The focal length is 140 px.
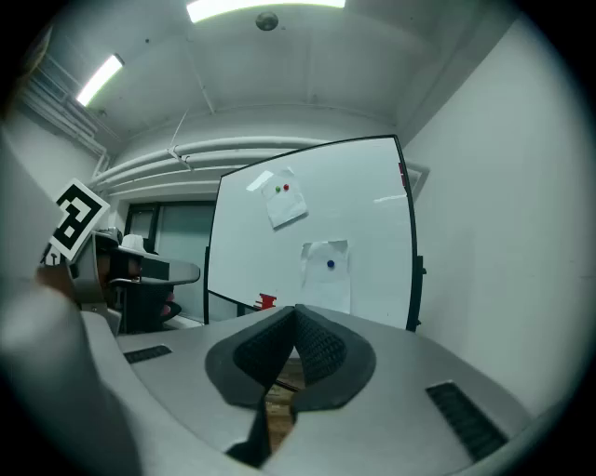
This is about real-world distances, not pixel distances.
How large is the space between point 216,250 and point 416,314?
1138 millimetres

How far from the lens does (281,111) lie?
1.69 metres

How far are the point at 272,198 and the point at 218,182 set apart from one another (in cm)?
129.4

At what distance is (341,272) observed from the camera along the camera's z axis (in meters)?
0.55

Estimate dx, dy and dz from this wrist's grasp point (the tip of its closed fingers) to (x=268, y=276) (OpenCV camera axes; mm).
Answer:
(-140, 156, 576)

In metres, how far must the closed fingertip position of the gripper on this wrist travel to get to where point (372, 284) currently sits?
0.50

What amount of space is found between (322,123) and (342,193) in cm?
179.8

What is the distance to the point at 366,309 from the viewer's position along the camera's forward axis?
0.48m

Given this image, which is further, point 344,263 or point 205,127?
point 205,127

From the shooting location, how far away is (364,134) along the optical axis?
168.6cm

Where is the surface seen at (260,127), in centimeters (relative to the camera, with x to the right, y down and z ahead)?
(-53.1, -152.0, 167.0)

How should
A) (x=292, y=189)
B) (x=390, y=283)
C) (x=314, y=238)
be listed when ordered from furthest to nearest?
(x=292, y=189) > (x=314, y=238) > (x=390, y=283)

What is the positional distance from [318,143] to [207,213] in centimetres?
171.6

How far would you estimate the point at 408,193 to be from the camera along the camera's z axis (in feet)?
1.58

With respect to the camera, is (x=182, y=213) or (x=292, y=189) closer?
(x=292, y=189)

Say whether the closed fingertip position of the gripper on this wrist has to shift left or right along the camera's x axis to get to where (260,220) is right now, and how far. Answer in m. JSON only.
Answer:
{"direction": "left", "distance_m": 0.202}

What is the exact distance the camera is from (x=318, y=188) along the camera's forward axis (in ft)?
2.15

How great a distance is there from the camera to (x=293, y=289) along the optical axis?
2.025 feet

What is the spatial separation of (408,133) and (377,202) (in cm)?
200.6

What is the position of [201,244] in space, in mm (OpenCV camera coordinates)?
(-1353, 126, 1753)

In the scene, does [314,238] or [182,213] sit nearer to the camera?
[314,238]

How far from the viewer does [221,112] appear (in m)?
1.67

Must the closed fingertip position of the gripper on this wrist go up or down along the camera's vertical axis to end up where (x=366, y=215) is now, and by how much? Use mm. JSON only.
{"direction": "up", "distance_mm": 135}

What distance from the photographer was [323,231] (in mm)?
608

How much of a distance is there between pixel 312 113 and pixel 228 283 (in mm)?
2365

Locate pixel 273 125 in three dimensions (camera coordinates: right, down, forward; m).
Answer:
(-0.347, -1.559, 1.675)

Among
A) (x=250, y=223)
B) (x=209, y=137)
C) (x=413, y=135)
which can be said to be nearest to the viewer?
(x=250, y=223)
